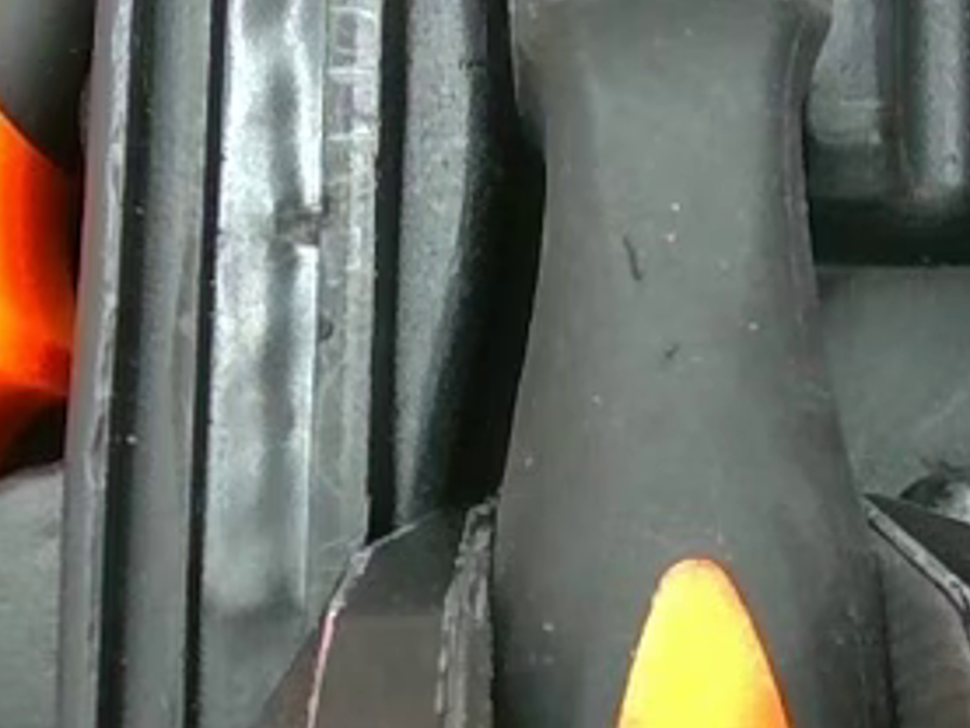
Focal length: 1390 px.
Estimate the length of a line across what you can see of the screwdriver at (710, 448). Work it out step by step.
Real span ≈ 1.9 cm
Edges: (513, 448), (842, 448)
Span in the image = 842 − 513 = 329 px
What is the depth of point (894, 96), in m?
0.105
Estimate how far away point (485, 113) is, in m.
0.099
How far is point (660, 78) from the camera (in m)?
0.083
